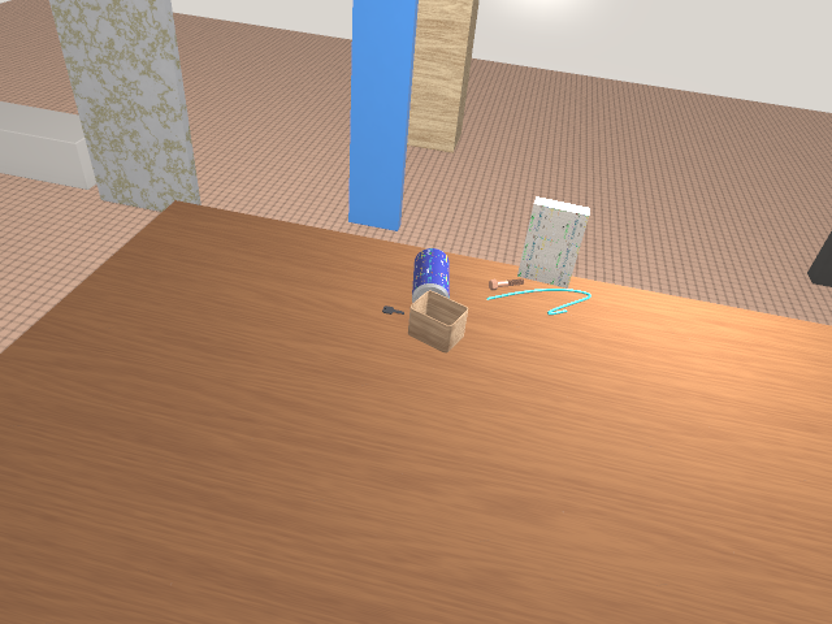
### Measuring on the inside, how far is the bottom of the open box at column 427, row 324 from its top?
56 mm

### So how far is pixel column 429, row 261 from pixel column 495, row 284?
141 mm

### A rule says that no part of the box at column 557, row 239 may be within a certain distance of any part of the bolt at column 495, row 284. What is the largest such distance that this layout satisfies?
21 mm

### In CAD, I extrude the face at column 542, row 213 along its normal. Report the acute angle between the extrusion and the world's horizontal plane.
1 degree

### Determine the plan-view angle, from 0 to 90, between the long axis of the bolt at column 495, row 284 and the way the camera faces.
70 degrees

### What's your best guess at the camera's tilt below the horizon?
38 degrees

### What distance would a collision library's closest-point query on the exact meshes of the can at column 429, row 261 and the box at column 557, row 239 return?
142 mm

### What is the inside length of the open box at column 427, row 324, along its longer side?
78 mm

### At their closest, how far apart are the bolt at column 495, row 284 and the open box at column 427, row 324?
140 mm

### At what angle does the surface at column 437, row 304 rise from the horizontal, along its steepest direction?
90 degrees

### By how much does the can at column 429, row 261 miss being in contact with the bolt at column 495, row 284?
81 mm

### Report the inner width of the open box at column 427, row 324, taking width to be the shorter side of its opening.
61 mm

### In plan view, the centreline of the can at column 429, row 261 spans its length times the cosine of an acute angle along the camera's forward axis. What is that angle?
2 degrees

